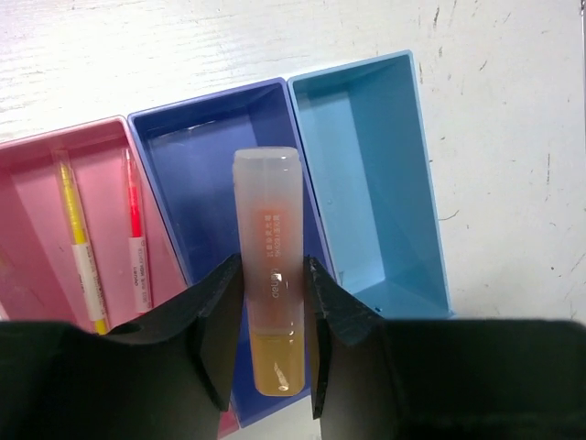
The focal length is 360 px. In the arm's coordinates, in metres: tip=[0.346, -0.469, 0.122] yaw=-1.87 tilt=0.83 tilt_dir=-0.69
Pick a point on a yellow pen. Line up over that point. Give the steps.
Yellow pen: pixel (70, 194)
Where the gripper would land: (273, 263)
Error right in the image ≈ -0.089 m
Error up in the image ≈ 0.026 m
Image right, in the arm's axes = (cos(yaw), sin(yaw)) = (cos(-1.87), sin(-1.87)) = (-0.295, -0.956)
Image up, in the arm's axes = (-sin(yaw), cos(yaw)) = (0.956, -0.295)
Move = error right × image right + error up × image up = -0.089 × (-0.295, -0.956) + 0.026 × (0.956, -0.295) = (0.051, 0.077) m
New position = tip + move = (0.346, -0.469) + (0.051, 0.077) = (0.397, -0.392) m
Distance to move = √(0.051² + 0.077²) = 0.092 m
Lined up already (within 0.02 m)? 0.092 ≥ 0.02, so no
